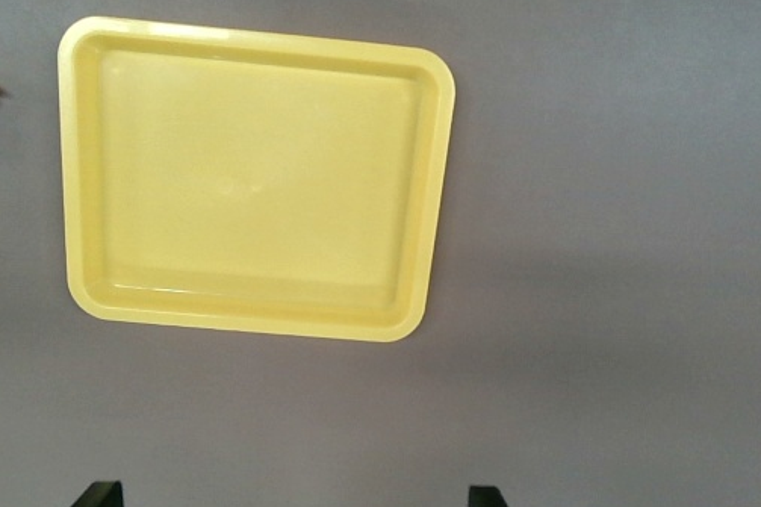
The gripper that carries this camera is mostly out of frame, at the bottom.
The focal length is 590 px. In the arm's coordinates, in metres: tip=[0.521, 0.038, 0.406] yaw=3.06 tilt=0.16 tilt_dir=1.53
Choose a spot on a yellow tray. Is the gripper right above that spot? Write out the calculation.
Yellow tray: pixel (256, 177)
Going straight down, the gripper lands at: (321, 233)
Error right in the image ~ -0.060 m
Error up in the image ~ 0.053 m
Image right, in the arm's axes = (cos(yaw), sin(yaw)) = (cos(3.06), sin(3.06)) = (-0.997, 0.082)
Image up, in the arm's axes = (-sin(yaw), cos(yaw)) = (-0.082, -0.997)
Move = error right * image right + error up * image up = -0.060 * (-0.997, 0.082) + 0.053 * (-0.082, -0.997) = (0.055, -0.058) m
New position = tip + move = (0.521, 0.038) + (0.055, -0.058) = (0.576, -0.020) m
Length of the move = sqrt(0.055**2 + (-0.058)**2) = 0.080 m
Lined up (within 0.02 m)? 0.080 >= 0.02, so no
